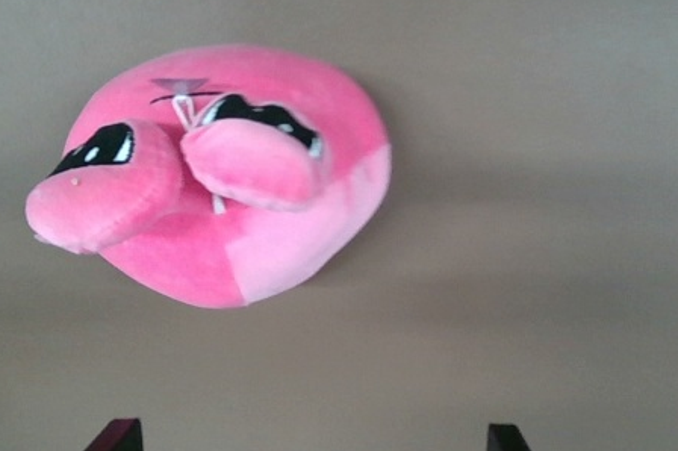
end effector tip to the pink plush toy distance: 102mm
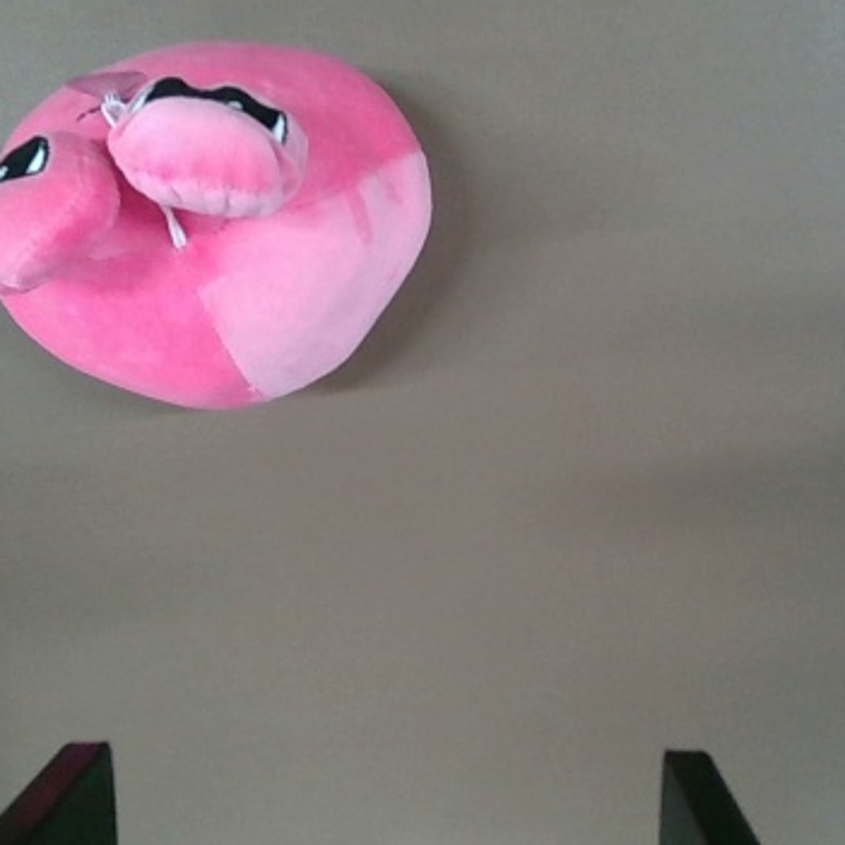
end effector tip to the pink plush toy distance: 211mm
